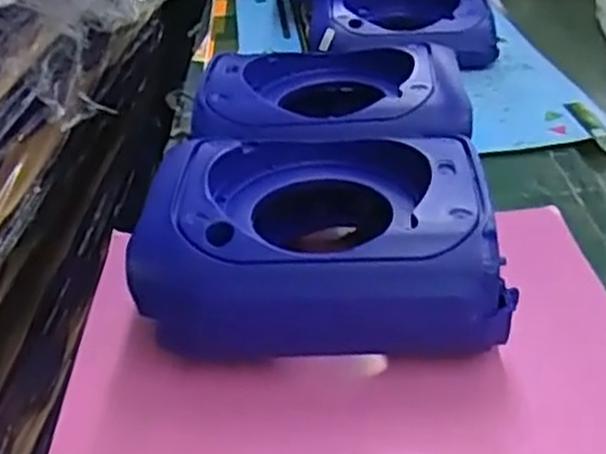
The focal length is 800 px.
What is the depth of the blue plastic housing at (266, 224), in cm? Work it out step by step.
Opposite edges: (125, 254), (500, 251)
True span ≈ 25.7 cm
Span in pixels = √((500 - 125)² + (254 - 251)²) = 375 px
Depth = focal length · true span / span in pixels = 800 · 25.7 / 375 = 54.8 cm
